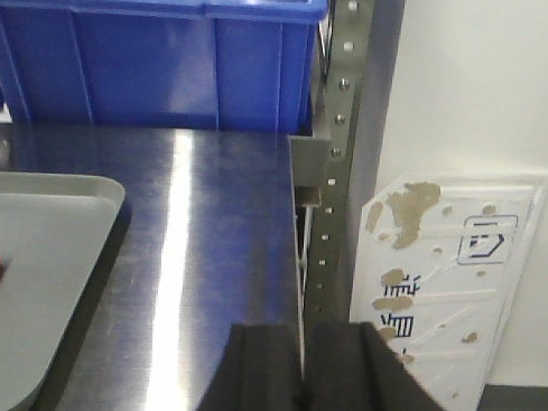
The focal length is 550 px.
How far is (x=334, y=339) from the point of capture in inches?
4.00

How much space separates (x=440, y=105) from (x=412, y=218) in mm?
190

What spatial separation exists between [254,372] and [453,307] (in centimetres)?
98.1

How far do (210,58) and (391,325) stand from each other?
0.632 m

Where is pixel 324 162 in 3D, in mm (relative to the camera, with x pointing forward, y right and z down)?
(642, 59, -50)

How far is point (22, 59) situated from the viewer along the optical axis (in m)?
0.571

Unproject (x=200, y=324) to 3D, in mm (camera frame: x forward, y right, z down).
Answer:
(350, -46, 75)

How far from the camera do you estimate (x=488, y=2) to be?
2.490ft

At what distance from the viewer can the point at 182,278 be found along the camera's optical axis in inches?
15.24

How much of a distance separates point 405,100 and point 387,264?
0.283 m

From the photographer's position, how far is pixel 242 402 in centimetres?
8.6

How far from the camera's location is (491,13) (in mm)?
766

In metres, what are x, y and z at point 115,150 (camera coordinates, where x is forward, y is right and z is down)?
(0.553, -0.154, -0.054)

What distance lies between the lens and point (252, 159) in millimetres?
549

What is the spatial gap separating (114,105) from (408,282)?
1.945 feet

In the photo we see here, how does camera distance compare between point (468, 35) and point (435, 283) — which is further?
point (435, 283)

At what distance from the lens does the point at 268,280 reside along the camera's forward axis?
389 millimetres

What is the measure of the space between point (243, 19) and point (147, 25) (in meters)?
0.094

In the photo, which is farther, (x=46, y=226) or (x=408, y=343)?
(x=408, y=343)

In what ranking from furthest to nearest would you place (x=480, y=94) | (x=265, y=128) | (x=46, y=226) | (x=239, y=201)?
(x=480, y=94)
(x=265, y=128)
(x=239, y=201)
(x=46, y=226)

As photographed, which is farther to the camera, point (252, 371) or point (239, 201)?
point (239, 201)

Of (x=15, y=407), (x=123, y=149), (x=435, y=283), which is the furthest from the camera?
(x=435, y=283)

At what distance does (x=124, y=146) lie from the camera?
563 mm
